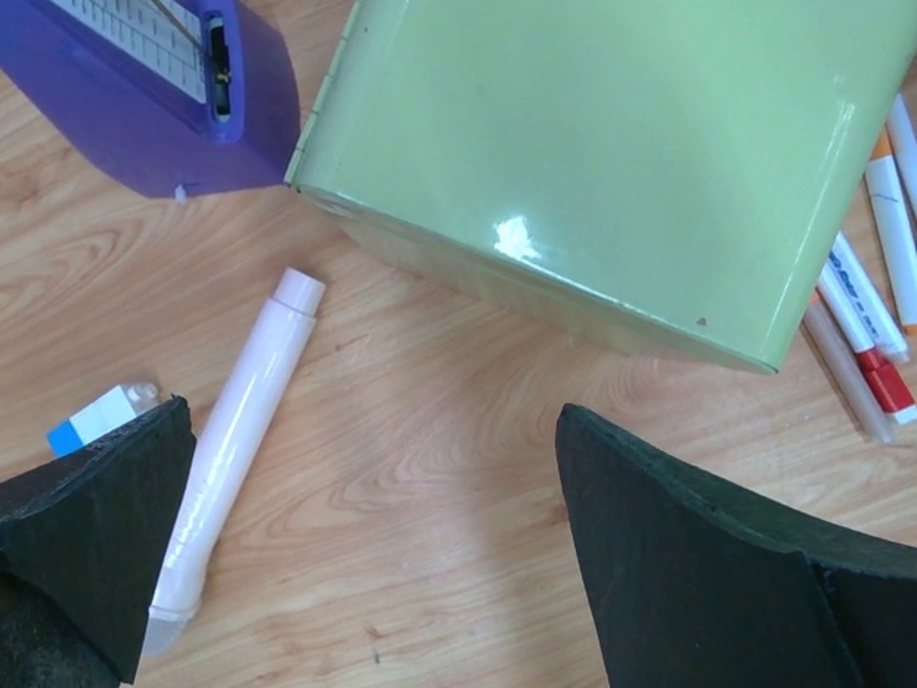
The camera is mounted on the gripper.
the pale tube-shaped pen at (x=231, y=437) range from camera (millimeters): 360
